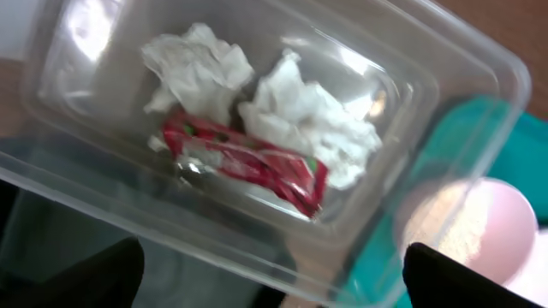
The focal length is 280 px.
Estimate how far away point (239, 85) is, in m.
0.234
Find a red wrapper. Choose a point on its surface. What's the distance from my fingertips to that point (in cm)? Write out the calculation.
Where the fingertips would meet: at (272, 253), depth ≈ 9.5 cm
Red wrapper: at (238, 155), depth ≈ 22.1 cm
Ahead = object depth − fingertip depth = 22.1 − 9.5 = 12.6 cm
Right of the fingertips ≈ -2.8 cm
Down from the fingertips ≈ -3.3 cm
Straight-line distance = √(ahead² + right² + down²) = √(12.6² + (-2.8)² + (-3.3)²) = 13.3 cm
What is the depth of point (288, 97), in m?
0.230
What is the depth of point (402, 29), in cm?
24.5
